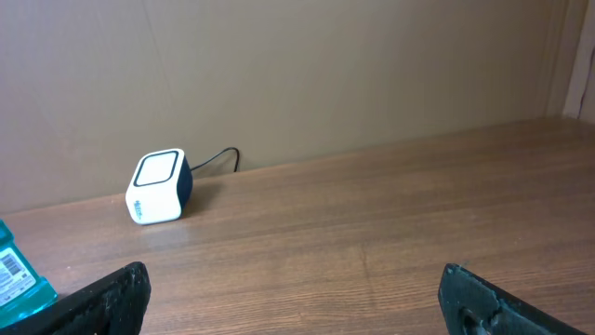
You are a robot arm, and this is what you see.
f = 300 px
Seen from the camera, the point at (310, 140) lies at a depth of 0.630 m.
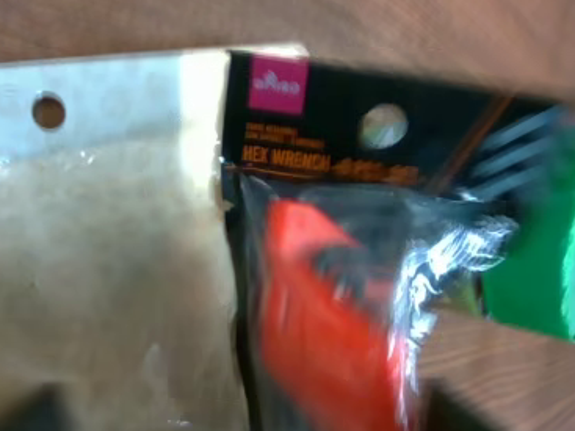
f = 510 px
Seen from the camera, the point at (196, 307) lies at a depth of 0.150 m.
